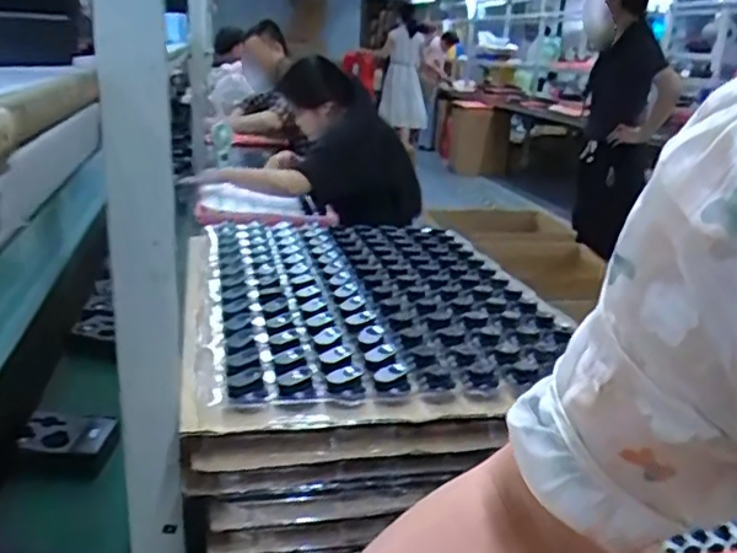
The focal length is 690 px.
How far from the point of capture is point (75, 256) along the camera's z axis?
123.9cm

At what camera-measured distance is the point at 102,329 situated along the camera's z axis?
1161 mm

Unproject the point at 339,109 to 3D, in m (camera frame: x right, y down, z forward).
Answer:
(-0.098, -0.563, 2.335)

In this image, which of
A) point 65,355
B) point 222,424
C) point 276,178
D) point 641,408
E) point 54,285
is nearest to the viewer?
point 641,408

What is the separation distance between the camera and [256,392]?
0.501 metres

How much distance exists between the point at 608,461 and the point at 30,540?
617mm

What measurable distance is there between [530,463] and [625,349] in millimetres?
77

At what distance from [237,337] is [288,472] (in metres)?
0.136

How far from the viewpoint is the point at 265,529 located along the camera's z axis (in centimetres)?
51.1

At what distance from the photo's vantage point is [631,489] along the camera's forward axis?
30.5cm

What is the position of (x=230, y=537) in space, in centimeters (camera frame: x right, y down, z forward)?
(-10.1, 19.1, 50.6)

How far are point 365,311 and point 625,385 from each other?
0.394 metres

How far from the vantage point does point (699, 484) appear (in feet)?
0.961

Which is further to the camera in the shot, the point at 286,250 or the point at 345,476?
the point at 286,250

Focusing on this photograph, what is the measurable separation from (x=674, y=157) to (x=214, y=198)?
2.250m

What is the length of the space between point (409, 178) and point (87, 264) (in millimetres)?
1812

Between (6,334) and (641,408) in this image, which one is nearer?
(641,408)

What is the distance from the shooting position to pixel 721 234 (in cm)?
24.0

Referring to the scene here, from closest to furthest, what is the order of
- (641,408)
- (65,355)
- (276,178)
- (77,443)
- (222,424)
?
(641,408)
(222,424)
(77,443)
(65,355)
(276,178)

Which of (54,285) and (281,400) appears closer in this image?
(281,400)

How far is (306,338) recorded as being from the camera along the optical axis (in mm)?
599

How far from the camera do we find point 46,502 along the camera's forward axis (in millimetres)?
725

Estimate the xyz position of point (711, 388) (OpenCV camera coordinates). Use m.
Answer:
(0.130, 0.043, 0.261)
